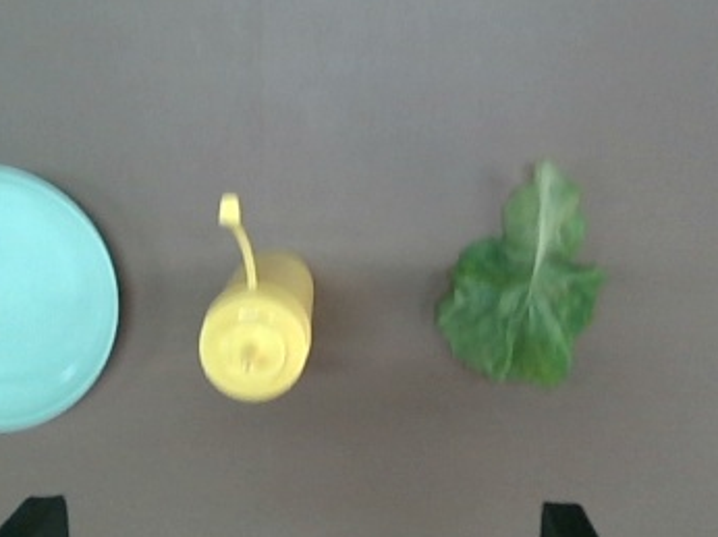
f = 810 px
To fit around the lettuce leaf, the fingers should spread 4.2 in.
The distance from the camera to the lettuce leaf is 23.7 in.
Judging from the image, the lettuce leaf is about 6.4 in long.
